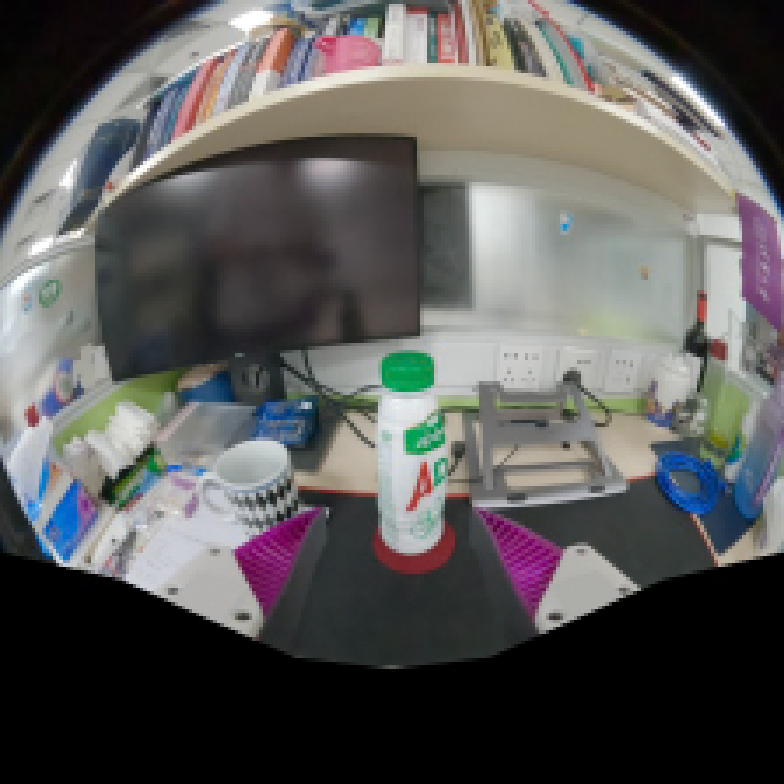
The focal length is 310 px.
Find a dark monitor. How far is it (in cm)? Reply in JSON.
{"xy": [302, 243], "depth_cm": 37.9}
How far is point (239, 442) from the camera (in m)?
0.420
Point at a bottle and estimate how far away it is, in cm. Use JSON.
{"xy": [411, 435], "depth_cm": 22.4}
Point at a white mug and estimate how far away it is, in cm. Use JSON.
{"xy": [236, 470], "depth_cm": 28.7}
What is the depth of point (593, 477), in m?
0.352
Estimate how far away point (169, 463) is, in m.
0.391
